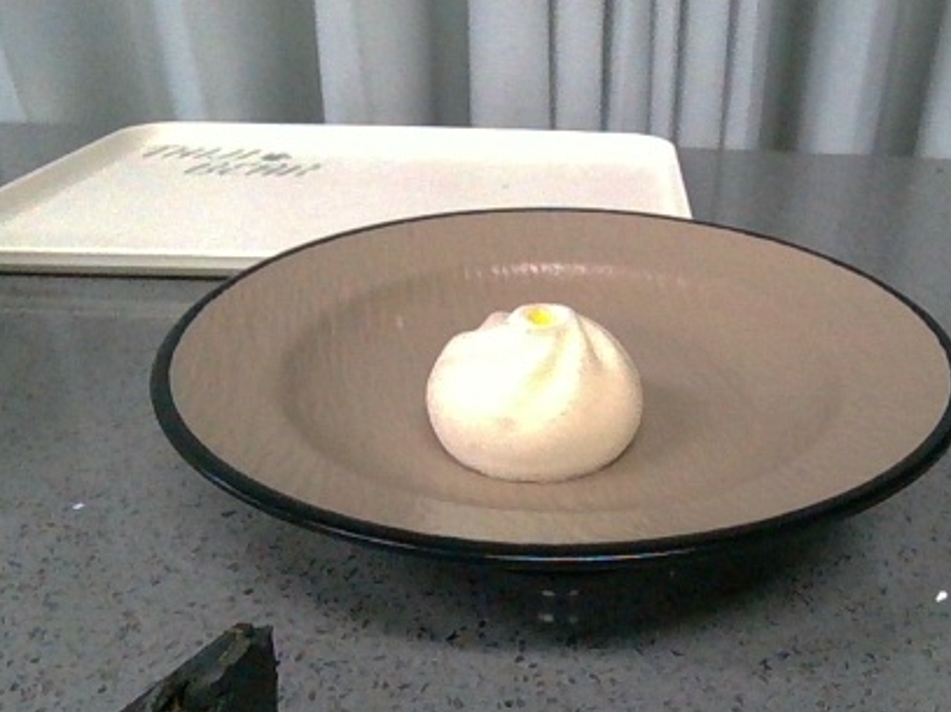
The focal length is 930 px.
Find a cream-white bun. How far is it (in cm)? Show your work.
Location: (533, 393)
Endpoints: (426, 392), (641, 392)
Apparent size = 641 - 426 = 215 px
True size ≈ 5.7 cm
Depth = focal length × true size / apparent size = 930 × 5.7 / 215 = 24.7 cm
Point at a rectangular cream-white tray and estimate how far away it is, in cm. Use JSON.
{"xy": [160, 199], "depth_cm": 54.5}
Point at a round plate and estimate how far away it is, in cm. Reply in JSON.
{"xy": [802, 388], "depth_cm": 27.8}
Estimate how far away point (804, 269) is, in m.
0.322
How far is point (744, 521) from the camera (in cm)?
18.9
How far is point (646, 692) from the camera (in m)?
0.213
